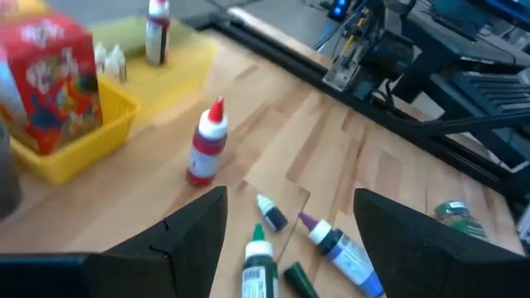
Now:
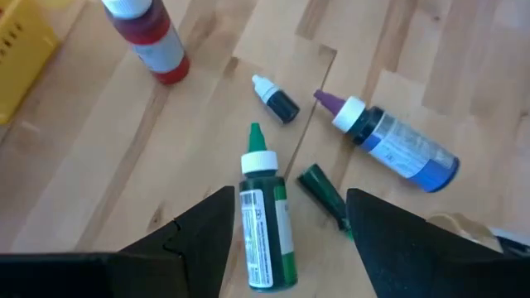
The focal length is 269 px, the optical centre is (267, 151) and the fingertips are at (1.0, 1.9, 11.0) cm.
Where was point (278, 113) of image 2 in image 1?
[273, 222]
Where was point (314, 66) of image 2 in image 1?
[296, 199]
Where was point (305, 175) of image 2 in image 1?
[290, 269]
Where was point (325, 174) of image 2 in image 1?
[303, 270]
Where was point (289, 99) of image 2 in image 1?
[281, 214]
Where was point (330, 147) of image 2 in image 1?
[305, 255]
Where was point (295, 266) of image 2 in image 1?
out of view
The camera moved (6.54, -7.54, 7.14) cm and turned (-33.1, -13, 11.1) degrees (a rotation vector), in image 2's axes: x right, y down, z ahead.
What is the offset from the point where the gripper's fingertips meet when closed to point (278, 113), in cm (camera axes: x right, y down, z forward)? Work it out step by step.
Same point in image 1: (273, 222)
Lens distortion: small
Without the rotation = (273, 222) rotated by (33.1, 13, -11.1) degrees = (336, 53)
Parallax in y = 53 − 113 = -60 px
Pixels from centre = 53 − 151 = -98 px
Depth = (focal length × move down − pixels from centre × move ahead) / parallax = (269 × (-7.54) − (-98) × 7.14) / (-60) = (-2028.26 − (-699.72)) / (-60) = -1328.54 / (-60) = 22.1 cm
Right of the camera = (x − centre x) × depth / focal length = (278 − 267) × 22.1 / 269 = 0.9 cm
Down from the camera = (y − centre y) × depth / focal length = (113 − 151) × 22.1 / 269 = -3.1 cm
From the fingertips = (right, down, depth) − fingertips = (0.9, -3.1, 22.1) − (1.0, 1.9, 11.0) = (-0.1, -5.0, 11.1) cm
Between the fingers? no
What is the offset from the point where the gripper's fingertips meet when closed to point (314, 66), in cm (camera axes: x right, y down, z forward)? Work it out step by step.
Same point in image 1: (296, 199)
Lens distortion: small
Without the rotation = (296, 199) rotated by (33.1, 13, -11.1) degrees = (360, 21)
Parallax in x = 360 − 314 = 46 px
Pixels from centre = 360 − 267 = 93 px
Depth = (focal length × move right − pixels from centre × move ahead) / parallax = (269 × 6.54 − 93 × 7.14) / 46 = (1759.26 − 664.02) / 46 = 1095.24 / 46 = 23.8 cm
Right of the camera = (x − centre x) × depth / focal length = (314 − 267) × 23.8 / 269 = 4.2 cm
Down from the camera = (y − centre y) × depth / focal length = (66 − 151) × 23.8 / 269 = -7.5 cm
From the fingertips = (right, down, depth) − fingertips = (4.2, -7.5, 23.8) − (1.0, 1.9, 11.0) = (3.2, -9.4, 12.8) cm
Between the fingers? no
